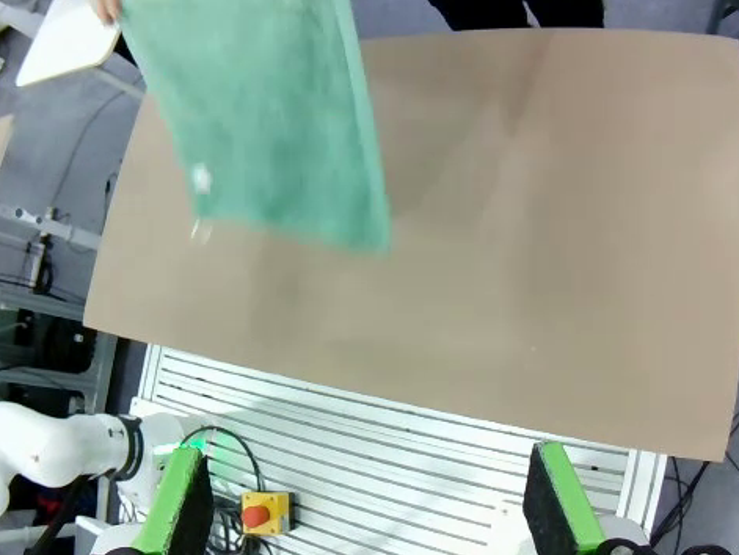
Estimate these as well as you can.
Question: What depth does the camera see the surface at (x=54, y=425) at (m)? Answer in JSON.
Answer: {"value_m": 0.784}

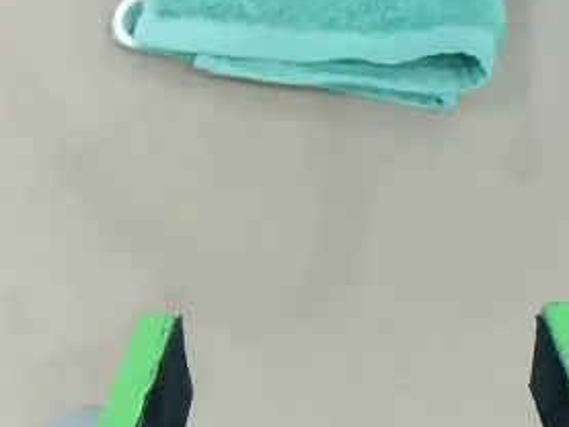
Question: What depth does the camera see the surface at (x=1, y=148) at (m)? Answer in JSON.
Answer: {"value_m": 0.377}

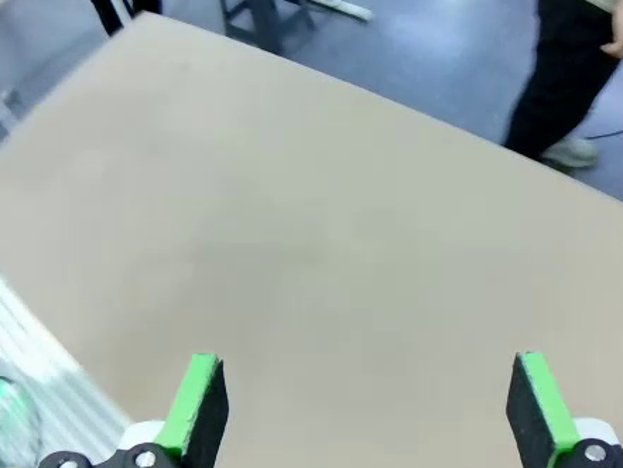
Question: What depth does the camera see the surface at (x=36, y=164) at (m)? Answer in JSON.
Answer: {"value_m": 0.849}

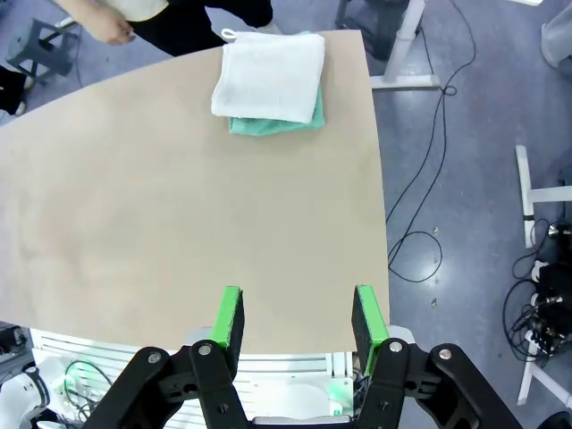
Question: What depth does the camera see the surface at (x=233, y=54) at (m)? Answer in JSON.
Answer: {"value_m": 0.539}

